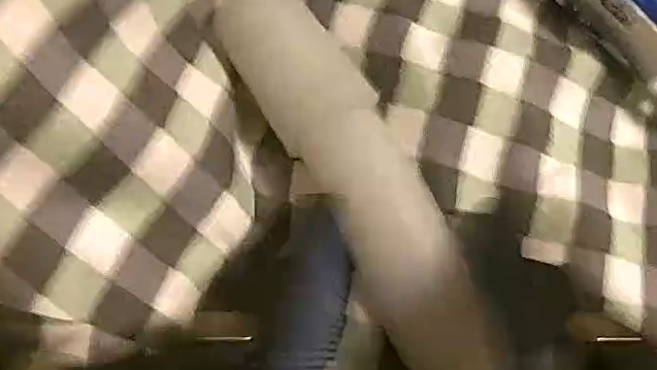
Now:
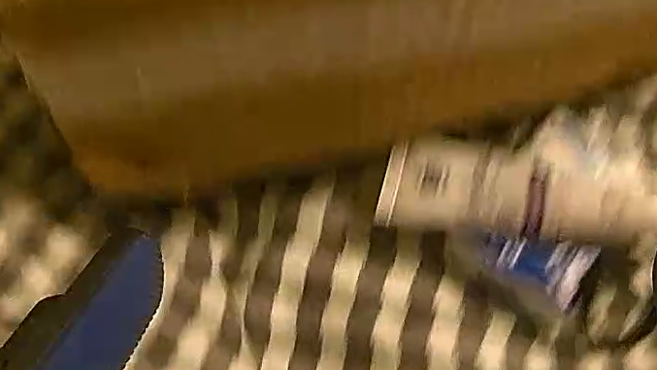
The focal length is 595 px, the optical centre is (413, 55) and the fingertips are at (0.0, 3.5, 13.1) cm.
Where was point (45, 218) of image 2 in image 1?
out of view
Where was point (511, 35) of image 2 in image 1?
out of view
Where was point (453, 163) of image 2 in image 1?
out of view
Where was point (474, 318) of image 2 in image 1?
[554, 47]
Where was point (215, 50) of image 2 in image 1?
out of view
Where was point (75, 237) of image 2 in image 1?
out of view
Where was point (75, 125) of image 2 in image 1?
out of view
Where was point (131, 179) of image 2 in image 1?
out of view
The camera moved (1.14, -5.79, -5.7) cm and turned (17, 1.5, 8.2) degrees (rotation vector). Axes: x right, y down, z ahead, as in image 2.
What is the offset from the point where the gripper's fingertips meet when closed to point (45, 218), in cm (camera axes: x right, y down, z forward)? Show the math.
In image 1: out of view, so can't triangulate
Estimated depth ≈ 16.6 cm
Right of the camera ≈ -12.3 cm
Down from the camera ≈ 5.5 cm
Offset = (right, down, depth) − fingertips = (-12.3, 5.5, 16.6) − (0.0, 3.5, 13.1) = (-12.3, 2.0, 3.5) cm
Between the fingers? no
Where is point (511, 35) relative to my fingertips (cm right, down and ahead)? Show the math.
In image 1: out of view, so can't triangulate
Estimated depth ≈ 18.4 cm
Right of the camera = (x − centre x) × depth / focal length = (511 − 413) × 18.4 / 595 = 3.0 cm
Down from the camera = (y − centre y) × depth / focal length = (35 − 55) × 18.4 / 595 = -0.6 cm
Offset = (right, down, depth) − fingertips = (3.0, -0.6, 18.4) − (0.0, 3.5, 13.1) = (3.0, -4.1, 5.3) cm
Between the fingers? no
